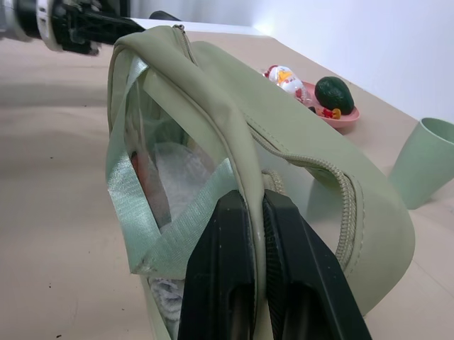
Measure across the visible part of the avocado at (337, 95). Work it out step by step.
Actual span ~ 7.9 cm
Edge pixels: (315, 86), (353, 101)
Apparent span = sqrt((353 - 315)**2 + (101 - 86)**2) = 41 px
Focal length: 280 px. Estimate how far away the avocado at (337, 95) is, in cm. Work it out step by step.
Distance = focal length * actual span / apparent span = 280 * 7.9 / 41 = 54.0 cm
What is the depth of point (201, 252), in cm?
6.8
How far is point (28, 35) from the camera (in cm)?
30.6
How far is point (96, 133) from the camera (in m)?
0.35
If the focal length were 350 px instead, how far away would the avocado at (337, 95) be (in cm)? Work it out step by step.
Distance = focal length * actual span / apparent span = 350 * 7.9 / 41 = 67.4 cm
